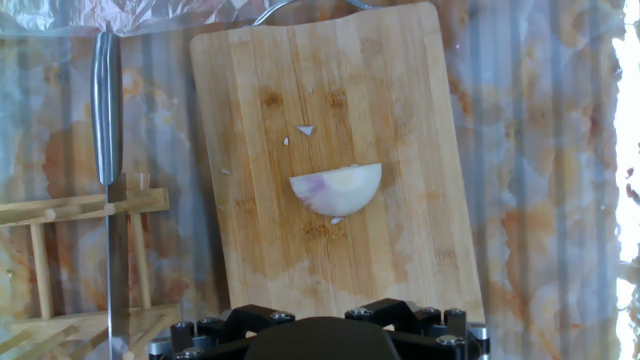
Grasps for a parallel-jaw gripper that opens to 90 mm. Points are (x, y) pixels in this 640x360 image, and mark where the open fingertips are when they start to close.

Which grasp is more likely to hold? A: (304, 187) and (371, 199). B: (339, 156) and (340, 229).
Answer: B

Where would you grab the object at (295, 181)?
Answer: [[332, 159], [343, 227]]

